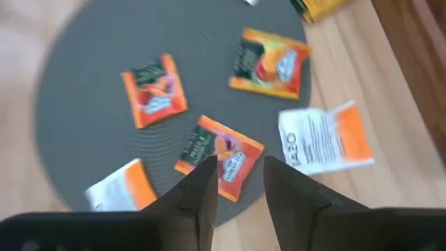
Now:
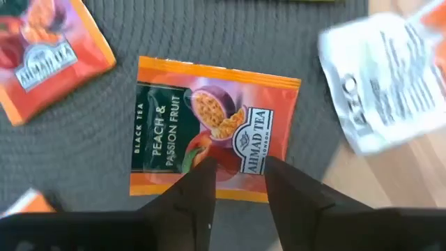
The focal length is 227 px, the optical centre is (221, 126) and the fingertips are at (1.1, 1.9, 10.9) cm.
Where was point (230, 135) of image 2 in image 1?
[224, 159]
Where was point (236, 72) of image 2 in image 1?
[237, 133]
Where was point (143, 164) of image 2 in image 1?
[185, 158]
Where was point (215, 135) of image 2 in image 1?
[219, 157]
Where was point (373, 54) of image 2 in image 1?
[304, 126]
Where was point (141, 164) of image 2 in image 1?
[184, 158]
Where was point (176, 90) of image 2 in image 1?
[210, 133]
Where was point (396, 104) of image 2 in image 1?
[315, 153]
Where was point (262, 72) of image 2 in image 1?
[247, 136]
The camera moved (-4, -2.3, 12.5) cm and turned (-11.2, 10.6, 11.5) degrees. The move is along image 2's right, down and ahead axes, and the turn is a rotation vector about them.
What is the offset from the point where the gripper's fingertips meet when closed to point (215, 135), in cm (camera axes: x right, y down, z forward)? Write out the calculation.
In image 1: (219, 157)
Lens distortion: small
With the camera's turn undone = (219, 157) rotated by (11.2, -10.6, -11.5) degrees = (179, 117)
Disparity in x = 179 - 215 = -36 px
Pixels from centre = 179 - 221 = -42 px
Depth = (focal length * move right - pixels from centre * move ahead) / disparity = (227 * (-4) - (-42) * 12.5) / (-36) = (-908 - (-525)) / (-36) = -383 / (-36) = 10.6 cm
Right of the camera = (x - centre x) * depth / focal length = (215 - 221) * 10.6 / 227 = -0.3 cm
Down from the camera = (y - centre y) * depth / focal length = (135 - 126) * 10.6 / 227 = 0.4 cm
From the fingertips = (right, down, depth) - fingertips = (-0.3, 0.4, 10.6) - (1.1, 1.9, 10.9) = (-1.4, -1.5, -0.3) cm
If I closed now, would that point be between the fingertips? maybe
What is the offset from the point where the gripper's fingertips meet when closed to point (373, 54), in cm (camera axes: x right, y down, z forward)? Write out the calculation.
In image 1: (304, 126)
Lens distortion: small
With the camera's turn undone = (304, 126) rotated by (11.2, -10.6, -11.5) degrees = (255, 70)
Disparity in x = 255 - 373 = -118 px
Pixels from centre = 255 - 221 = 34 px
Depth = (focal length * move right - pixels from centre * move ahead) / disparity = (227 * (-4) - 34 * 12.5) / (-118) = (-908 - 425) / (-118) = -1333 / (-118) = 11.3 cm
Right of the camera = (x - centre x) * depth / focal length = (373 - 221) * 11.3 / 227 = 7.6 cm
Down from the camera = (y - centre y) * depth / focal length = (54 - 126) * 11.3 / 227 = -3.6 cm
From the fingertips = (right, down, depth) - fingertips = (7.6, -3.6, 11.3) - (1.1, 1.9, 10.9) = (6.5, -5.5, 0.4) cm
If I closed now, would that point be between the fingertips? no
